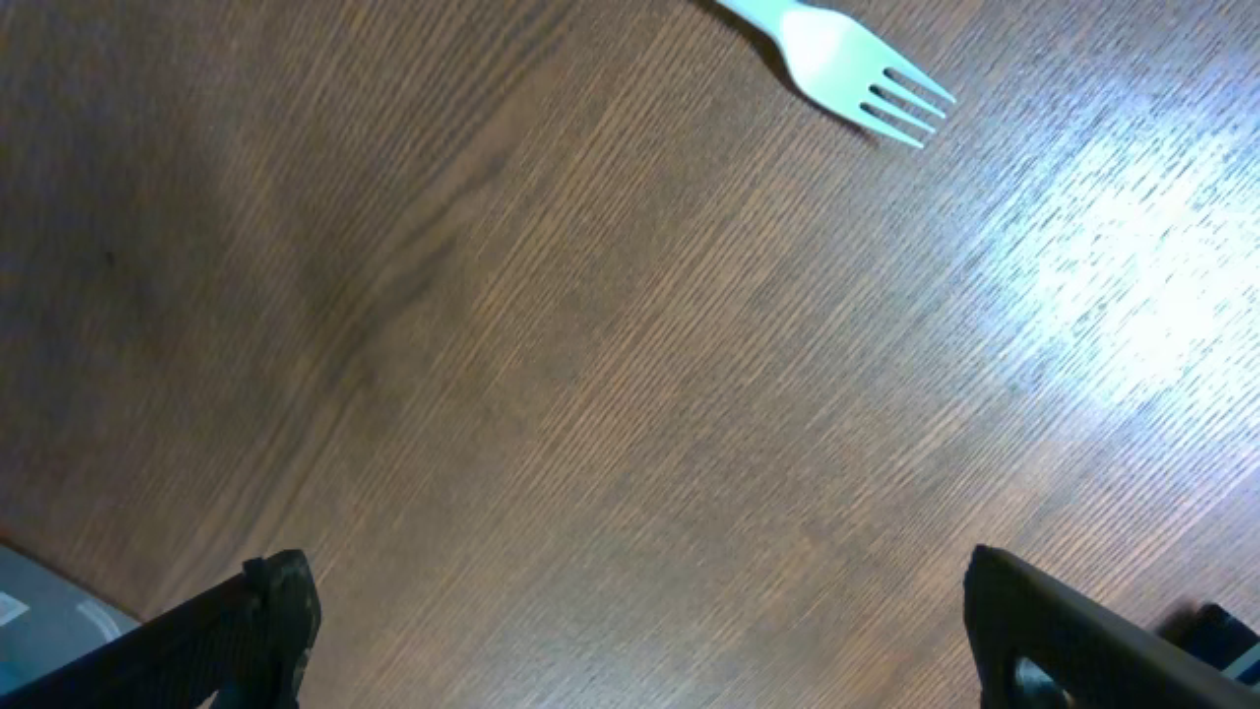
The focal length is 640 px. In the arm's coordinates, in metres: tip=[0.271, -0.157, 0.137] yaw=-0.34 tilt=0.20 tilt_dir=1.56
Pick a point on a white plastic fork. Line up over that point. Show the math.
White plastic fork: pixel (841, 62)
Spot straight below the gripper: (651, 352)
Gap right in the image ~ 0.059 m
Gap up in the image ~ 0.099 m
Image right, in the arm's axes = (cos(yaw), sin(yaw)) = (cos(-0.34), sin(-0.34)) = (0.943, -0.333)
Image up, in the arm's axes = (-sin(yaw), cos(yaw)) = (0.333, 0.943)
Move = gap right * image right + gap up * image up = 0.059 * (0.943, -0.333) + 0.099 * (0.333, 0.943) = (0.089, 0.074) m
Goal = tip + move = (0.271, -0.157) + (0.089, 0.074) = (0.360, -0.083) m
Distance to move = sqrt(0.089**2 + 0.074**2) = 0.116 m
Lined up to begin with (within 0.02 m)? 0.116 >= 0.02, so no
